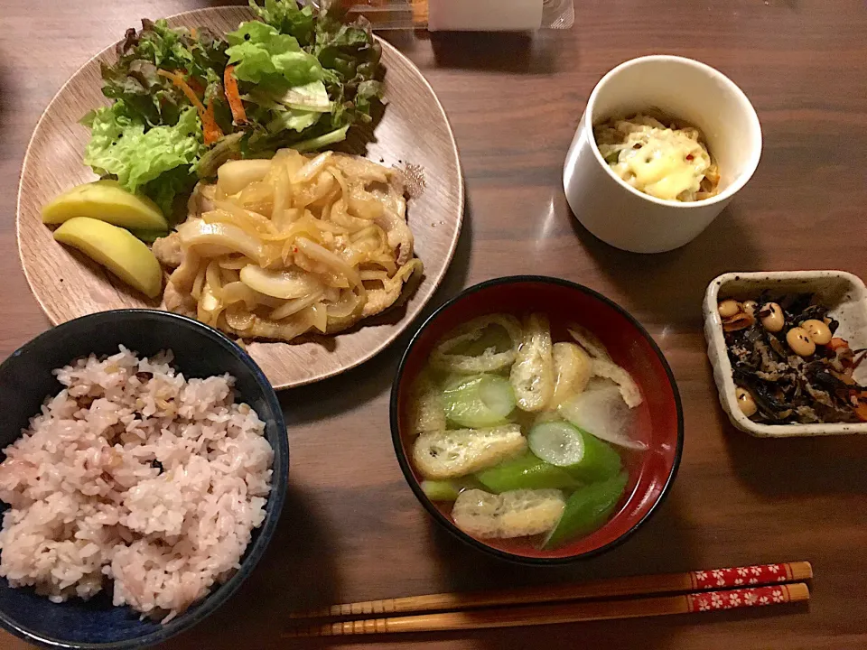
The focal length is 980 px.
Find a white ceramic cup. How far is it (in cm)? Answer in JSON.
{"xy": [676, 102], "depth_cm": 44.8}
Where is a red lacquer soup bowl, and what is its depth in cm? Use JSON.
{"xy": [624, 354], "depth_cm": 40.3}
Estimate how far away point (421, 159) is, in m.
0.456
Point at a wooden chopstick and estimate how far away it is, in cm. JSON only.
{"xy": [564, 611], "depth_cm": 40.0}
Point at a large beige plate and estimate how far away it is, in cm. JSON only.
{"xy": [281, 361], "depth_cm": 41.7}
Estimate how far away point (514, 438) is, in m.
0.386
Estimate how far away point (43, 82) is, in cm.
48.0
